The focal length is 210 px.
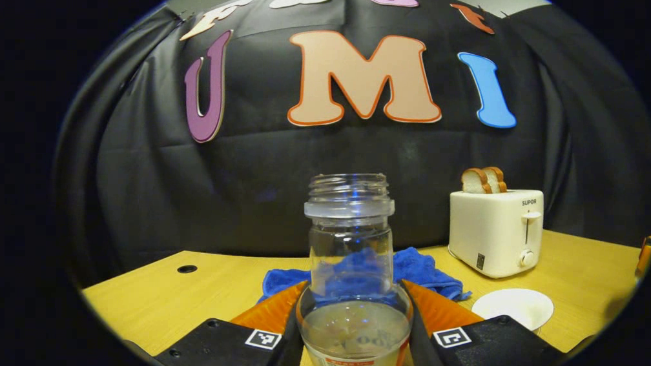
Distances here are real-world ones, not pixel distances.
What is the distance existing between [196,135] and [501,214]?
67.5cm

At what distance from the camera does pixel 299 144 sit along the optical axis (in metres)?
0.443

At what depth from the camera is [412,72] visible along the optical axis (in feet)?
1.328

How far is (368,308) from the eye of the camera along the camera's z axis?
0.077m

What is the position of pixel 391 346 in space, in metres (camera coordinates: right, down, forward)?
(0.027, 0.085, 0.062)

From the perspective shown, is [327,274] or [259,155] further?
[259,155]

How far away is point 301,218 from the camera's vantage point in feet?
1.531

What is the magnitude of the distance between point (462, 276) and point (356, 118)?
0.413 meters

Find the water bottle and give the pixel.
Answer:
(351,266)

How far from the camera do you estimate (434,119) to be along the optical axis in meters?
0.412

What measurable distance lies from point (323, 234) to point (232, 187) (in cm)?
45.4

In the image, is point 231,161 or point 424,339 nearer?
point 424,339

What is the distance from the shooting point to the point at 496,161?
15.99 inches

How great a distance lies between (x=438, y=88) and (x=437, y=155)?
20.3cm

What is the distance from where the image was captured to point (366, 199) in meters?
0.085

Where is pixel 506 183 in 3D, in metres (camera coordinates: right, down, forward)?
(0.484, -0.008, 0.400)

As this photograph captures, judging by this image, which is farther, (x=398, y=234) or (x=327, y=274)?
(x=398, y=234)

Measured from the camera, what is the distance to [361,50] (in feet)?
1.337
